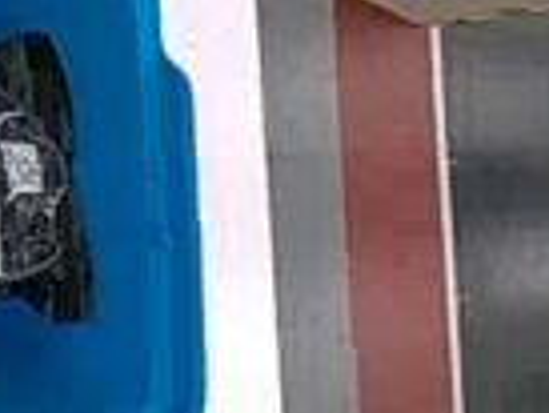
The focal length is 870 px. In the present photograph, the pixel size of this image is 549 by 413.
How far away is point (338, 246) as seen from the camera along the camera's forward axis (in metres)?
2.32

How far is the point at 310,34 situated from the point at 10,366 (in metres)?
2.04

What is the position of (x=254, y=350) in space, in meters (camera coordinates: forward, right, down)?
(0.440, -0.011, 0.072)

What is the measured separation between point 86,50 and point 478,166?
3.33m

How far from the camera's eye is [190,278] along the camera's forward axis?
26.1 cm

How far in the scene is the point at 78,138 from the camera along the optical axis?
0.26 meters

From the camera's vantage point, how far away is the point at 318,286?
2212 mm

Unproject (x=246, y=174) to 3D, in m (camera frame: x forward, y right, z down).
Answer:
(0.442, -0.015, -0.016)

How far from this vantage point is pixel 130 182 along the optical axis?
0.847 feet

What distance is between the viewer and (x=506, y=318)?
3.69 m

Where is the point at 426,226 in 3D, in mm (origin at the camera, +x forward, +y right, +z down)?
(2928, 501, 65)

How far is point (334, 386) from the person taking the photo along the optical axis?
2262 mm

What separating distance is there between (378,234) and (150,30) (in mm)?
2328

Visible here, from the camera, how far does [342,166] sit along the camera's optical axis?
2.36m

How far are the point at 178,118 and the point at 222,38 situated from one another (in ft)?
0.57

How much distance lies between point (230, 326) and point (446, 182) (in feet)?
9.09

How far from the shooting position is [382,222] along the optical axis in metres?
2.59

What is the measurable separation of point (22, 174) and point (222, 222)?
198mm
